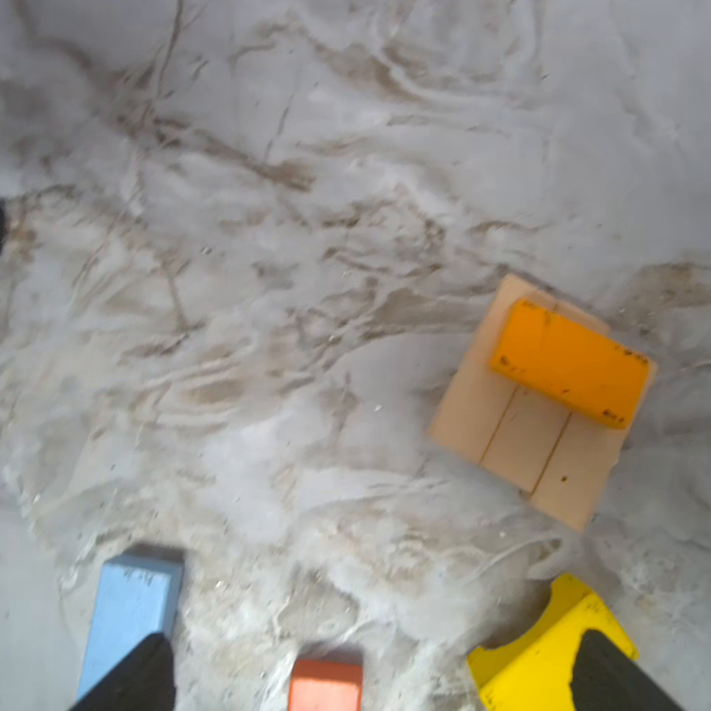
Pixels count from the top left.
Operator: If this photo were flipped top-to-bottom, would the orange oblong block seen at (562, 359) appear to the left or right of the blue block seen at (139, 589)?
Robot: right
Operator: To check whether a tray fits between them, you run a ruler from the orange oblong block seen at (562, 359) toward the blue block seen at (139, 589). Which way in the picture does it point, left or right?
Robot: left
